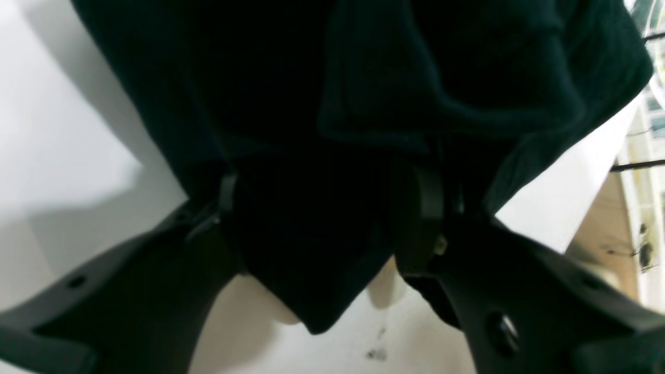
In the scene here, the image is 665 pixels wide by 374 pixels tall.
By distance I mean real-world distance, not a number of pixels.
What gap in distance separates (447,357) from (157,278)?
0.588 ft

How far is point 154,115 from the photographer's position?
0.285 feet

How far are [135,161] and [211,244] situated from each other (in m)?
0.043

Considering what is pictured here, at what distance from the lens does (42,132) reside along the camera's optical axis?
0.082 m

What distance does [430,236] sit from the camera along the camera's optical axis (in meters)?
0.083

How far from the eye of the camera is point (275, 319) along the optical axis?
11.6 cm

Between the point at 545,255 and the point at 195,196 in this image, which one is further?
the point at 195,196

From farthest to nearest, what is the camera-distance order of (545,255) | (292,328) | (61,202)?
(292,328) → (61,202) → (545,255)

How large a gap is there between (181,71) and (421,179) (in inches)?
3.03

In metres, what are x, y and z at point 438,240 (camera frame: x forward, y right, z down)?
(0.086, 0.030, 0.015)

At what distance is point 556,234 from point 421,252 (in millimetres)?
314

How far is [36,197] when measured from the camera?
0.265 ft

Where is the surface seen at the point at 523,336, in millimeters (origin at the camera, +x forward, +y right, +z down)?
(62, 41, 32)

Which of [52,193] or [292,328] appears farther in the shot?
[292,328]

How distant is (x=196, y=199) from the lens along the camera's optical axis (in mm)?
89

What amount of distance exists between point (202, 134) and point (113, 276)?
1.94 inches

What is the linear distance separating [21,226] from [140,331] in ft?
0.179

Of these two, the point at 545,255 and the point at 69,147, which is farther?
the point at 69,147

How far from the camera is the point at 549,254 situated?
6.2 cm

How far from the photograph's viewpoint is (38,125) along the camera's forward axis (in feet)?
0.267

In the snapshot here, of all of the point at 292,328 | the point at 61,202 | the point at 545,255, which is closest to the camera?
the point at 545,255

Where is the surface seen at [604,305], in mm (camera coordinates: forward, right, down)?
(49, 47, 20)

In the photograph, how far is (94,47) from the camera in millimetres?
87
